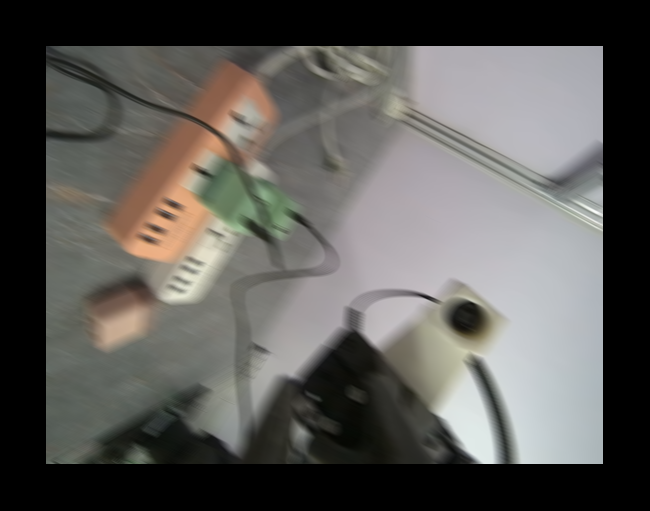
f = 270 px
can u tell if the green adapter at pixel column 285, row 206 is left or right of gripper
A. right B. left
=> B. left
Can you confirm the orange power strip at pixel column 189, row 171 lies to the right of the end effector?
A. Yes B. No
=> B. No
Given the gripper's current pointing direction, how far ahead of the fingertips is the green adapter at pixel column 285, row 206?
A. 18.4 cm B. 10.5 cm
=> A. 18.4 cm
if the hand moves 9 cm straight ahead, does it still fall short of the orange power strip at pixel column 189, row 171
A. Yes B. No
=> A. Yes
